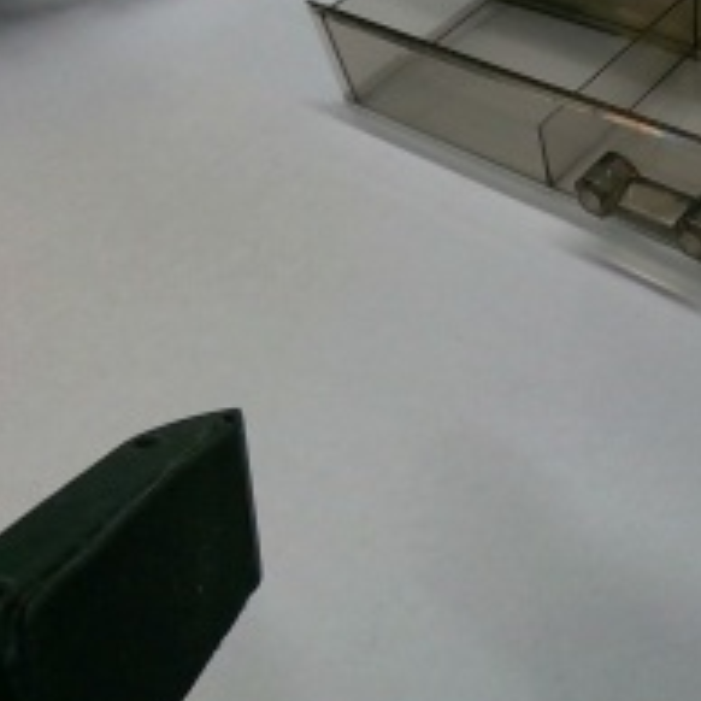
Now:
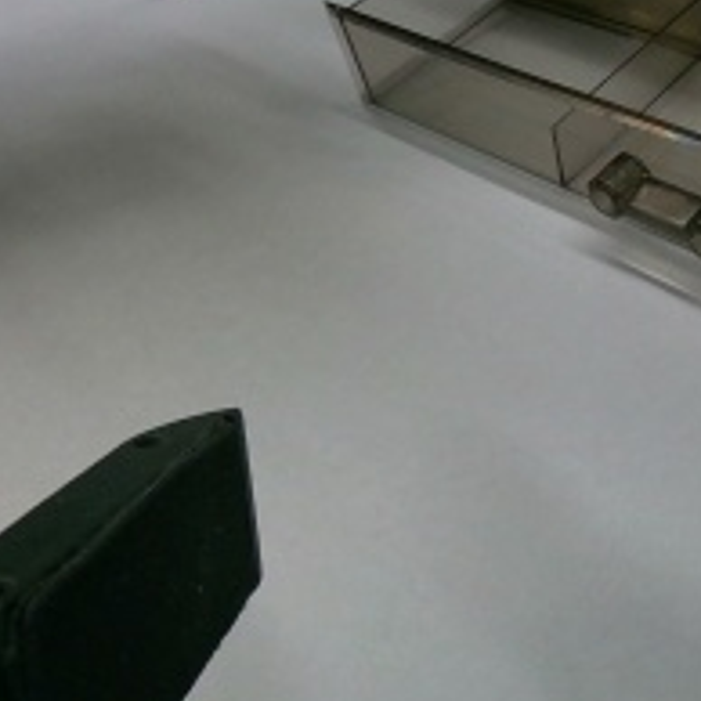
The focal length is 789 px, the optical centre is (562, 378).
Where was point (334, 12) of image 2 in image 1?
[316, 11]
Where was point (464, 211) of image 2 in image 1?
[450, 211]
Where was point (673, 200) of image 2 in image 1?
[663, 199]
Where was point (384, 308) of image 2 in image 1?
[369, 311]
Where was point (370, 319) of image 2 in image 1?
[355, 322]
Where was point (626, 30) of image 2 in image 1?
[612, 28]
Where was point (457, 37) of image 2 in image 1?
[442, 36]
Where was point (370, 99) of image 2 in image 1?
[354, 99]
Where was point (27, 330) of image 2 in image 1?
[3, 336]
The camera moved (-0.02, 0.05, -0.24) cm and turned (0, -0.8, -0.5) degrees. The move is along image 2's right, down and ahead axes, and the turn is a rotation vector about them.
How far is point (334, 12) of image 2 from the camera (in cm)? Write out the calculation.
Match in image 1: (316, 11)
Lens distortion: small
Corrected for the turn = (316, 11) rotated by (0, 0.8, 0.5) degrees = (331, 10)
Disparity in x = 331 − 334 = -3 px, too small to triangulate
Depth by eye ≈ 20.5 cm
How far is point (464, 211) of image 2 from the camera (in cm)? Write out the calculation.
Match in image 1: (450, 211)
Lens distortion: small
Corrected for the turn = (450, 211) rotated by (0, 0.8, 0.5) degrees = (463, 210)
Disparity in x = 463 − 464 = -1 px, too small to triangulate
Depth by eye ≈ 19.4 cm
